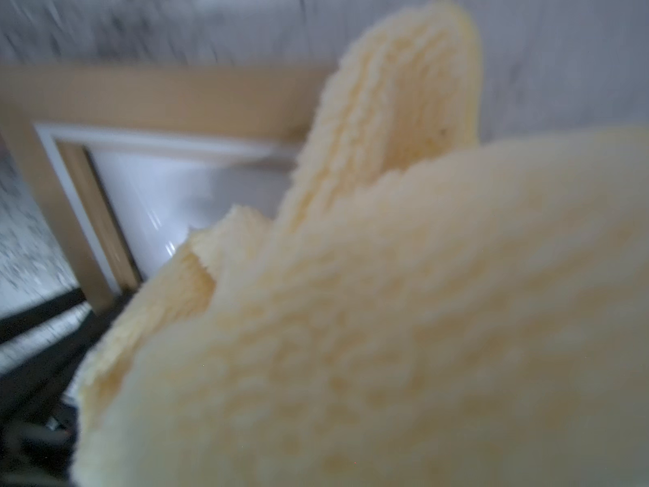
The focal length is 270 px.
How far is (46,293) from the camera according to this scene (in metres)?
0.202

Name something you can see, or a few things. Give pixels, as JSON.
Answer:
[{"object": "cloth", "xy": [421, 315]}]

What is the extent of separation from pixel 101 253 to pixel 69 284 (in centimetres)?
9.4

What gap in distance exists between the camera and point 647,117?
5.8 centimetres

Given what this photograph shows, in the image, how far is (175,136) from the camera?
91 mm

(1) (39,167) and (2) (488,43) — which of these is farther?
(1) (39,167)

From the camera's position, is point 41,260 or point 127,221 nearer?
point 127,221

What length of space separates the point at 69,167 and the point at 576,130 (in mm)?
163

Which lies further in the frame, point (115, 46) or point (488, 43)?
point (115, 46)

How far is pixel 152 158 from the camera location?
4.06 inches

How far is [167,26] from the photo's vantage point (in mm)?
85

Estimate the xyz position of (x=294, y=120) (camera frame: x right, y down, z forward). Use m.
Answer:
(-0.008, -0.033, 0.078)

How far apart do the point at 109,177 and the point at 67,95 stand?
29mm

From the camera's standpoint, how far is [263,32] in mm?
76

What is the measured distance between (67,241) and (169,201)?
49mm

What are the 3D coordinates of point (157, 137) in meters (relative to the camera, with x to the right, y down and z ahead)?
(-0.055, -0.033, 0.093)

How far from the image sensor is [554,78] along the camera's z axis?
0.197 ft

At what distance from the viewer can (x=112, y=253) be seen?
0.410 ft
